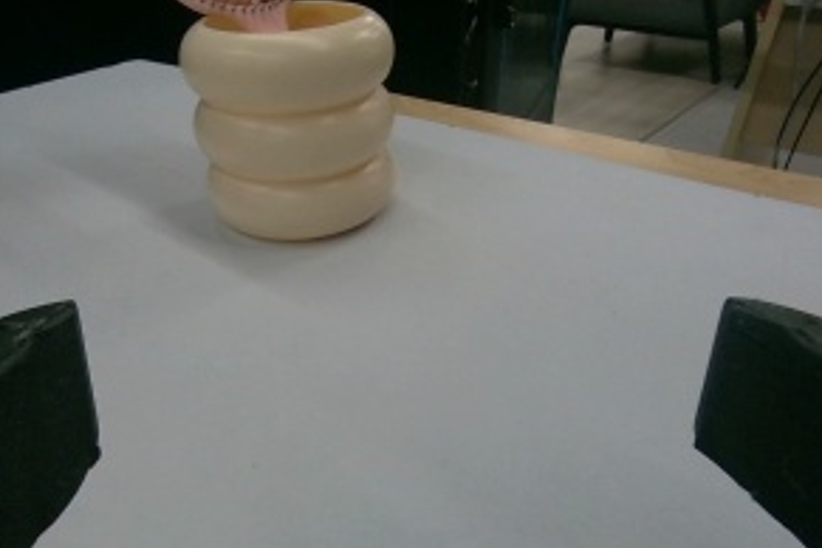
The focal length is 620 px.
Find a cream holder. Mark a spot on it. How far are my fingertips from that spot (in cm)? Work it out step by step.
Where the fingertips would meet: at (400, 368), depth ≈ 11.2 cm
Cream holder: at (292, 114), depth ≈ 27.8 cm
Ahead = object depth − fingertip depth = 27.8 − 11.2 = 16.6 cm
Right of the fingertips ≈ -3.6 cm
Down from the fingertips ≈ -10.6 cm
Straight-line distance = √(ahead² + right² + down²) = √(16.6² + (-3.6)² + (-10.6)²) = 20.0 cm
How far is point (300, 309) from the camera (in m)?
0.267
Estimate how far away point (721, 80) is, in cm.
283.1
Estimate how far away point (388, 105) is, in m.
0.303
